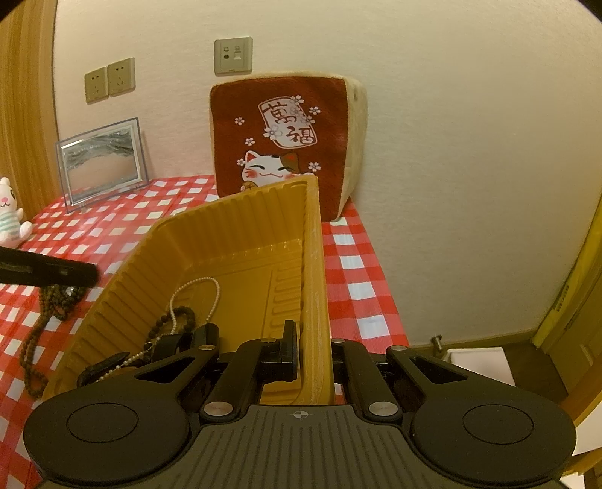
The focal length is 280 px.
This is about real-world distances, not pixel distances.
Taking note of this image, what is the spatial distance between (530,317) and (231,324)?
4.511 feet

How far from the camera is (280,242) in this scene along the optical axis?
1.028 feet

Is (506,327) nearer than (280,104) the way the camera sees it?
No

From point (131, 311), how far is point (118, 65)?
2.096ft

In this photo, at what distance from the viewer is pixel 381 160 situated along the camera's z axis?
622mm

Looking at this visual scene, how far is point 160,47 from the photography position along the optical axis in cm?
44.5

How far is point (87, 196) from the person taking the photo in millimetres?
491

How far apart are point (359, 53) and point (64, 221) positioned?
2.440 ft

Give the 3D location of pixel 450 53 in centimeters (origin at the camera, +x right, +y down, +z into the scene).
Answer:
(35.2, -48.6, 45.2)

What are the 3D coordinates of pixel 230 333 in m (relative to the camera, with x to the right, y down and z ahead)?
(-0.054, 0.056, 0.207)

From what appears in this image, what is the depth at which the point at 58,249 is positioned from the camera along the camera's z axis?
366 mm

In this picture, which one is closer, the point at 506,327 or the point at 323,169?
the point at 323,169

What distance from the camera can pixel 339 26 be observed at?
440 millimetres

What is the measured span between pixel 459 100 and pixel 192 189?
0.659m

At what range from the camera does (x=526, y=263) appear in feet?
2.607

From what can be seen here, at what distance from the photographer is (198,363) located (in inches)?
3.01

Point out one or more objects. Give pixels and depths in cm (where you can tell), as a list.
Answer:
- beads (45,312)
- tablecloth (354,263): 34.0 cm
- tray (241,226): 31.3 cm
- pearls (196,293): 28.4 cm
- cushion (278,151): 40.3 cm

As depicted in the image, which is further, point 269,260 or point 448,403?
point 269,260
